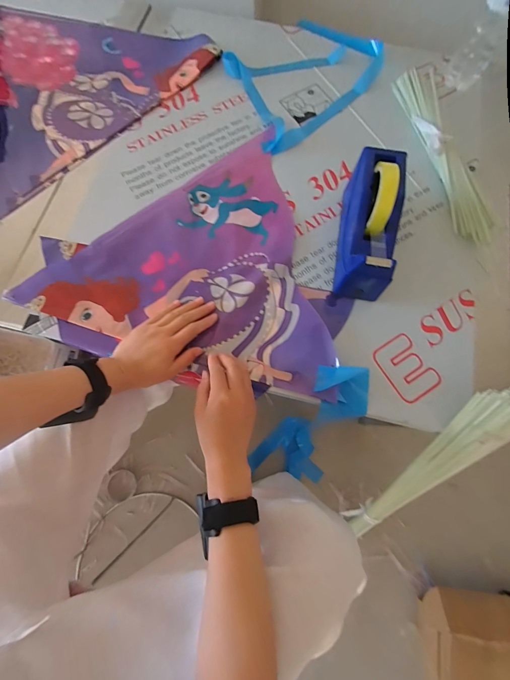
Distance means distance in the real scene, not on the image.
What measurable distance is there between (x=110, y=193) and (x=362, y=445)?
86.1 cm

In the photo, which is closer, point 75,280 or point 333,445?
point 75,280

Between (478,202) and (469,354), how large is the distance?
0.938 feet

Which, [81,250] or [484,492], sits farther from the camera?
[484,492]

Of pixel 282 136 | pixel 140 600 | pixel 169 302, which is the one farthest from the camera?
pixel 282 136

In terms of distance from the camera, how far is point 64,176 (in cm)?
52.1

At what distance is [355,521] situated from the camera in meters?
0.696

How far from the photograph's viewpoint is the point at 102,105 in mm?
564

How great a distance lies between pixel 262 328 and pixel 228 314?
0.059 meters

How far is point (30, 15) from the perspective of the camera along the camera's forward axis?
0.621 metres

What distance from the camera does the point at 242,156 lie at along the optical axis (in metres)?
0.531

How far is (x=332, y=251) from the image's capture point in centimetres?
48.5

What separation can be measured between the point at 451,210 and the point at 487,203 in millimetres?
78

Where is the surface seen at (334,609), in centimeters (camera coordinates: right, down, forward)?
(8.1, 27.5, 29.5)

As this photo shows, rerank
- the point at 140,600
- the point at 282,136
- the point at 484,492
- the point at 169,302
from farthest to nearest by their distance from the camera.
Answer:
the point at 484,492 > the point at 282,136 > the point at 169,302 > the point at 140,600

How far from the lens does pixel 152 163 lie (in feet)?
1.740

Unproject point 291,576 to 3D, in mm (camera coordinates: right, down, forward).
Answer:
(38, 248, 303)

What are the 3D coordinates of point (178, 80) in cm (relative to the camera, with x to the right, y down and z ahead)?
(-15.3, -52.0, 58.0)

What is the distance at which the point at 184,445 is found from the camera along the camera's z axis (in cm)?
82.7

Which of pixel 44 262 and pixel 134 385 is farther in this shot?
pixel 44 262

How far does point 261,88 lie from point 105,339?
575mm

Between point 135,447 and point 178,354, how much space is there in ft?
1.780

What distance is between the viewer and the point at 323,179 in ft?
1.733
